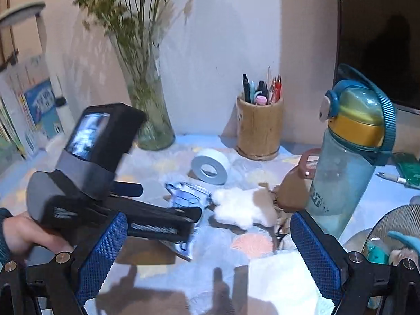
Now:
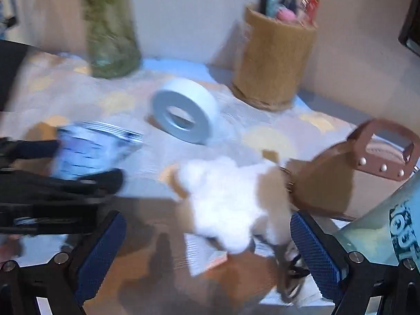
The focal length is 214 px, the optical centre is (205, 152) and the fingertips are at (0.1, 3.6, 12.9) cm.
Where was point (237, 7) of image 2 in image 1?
[234, 94]
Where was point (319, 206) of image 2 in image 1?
[292, 206]
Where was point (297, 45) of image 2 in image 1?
[271, 117]
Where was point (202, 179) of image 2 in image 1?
[224, 196]
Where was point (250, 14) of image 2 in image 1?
[240, 102]
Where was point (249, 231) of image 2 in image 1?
[252, 219]
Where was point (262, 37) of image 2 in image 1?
[249, 116]
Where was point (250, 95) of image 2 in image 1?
[249, 152]
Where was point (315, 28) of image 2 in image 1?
[281, 101]
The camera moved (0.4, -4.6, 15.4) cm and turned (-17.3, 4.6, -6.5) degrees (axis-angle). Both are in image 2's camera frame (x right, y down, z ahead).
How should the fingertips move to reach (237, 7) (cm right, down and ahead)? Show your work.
Match in image 1: (234, 94)
Lens distortion: too large to triangulate
Depth by eye ≈ 24.6 cm
Right of the camera ≈ 4.4 cm
Down from the camera ≈ -20.1 cm
Offset = (right, down, depth) − fingertips = (4.4, -20.1, 24.6) − (0.1, 3.6, 12.9) = (4.3, -23.7, 11.7) cm
Between the fingers? no
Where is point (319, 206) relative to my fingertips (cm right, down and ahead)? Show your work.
Match in image 1: (292, 206)
Lens distortion: large, but it mostly cancels out here
Without the rotation = (292, 206) rotated by (17.3, -4.6, 6.5) degrees = (267, 148)
Disparity in y = 148 − 206 = -58 px
Pixels from centre = 148 − 152 = -4 px
Depth = (focal length × move down − pixels from centre × move ahead) ÷ disparity = (214 × (-4.6) − (-4) × 15.4) ÷ (-58) = (-984.4 − (-61.6)) ÷ (-58) = -922.8 ÷ (-58) = 15.9 cm
Right of the camera ≈ 9.6 cm
Down from the camera ≈ 4.6 cm
Offset = (right, down, depth) − fingertips = (9.6, 4.6, 15.9) − (0.1, 3.6, 12.9) = (9.5, 1.0, 3.0) cm
Between the fingers? no
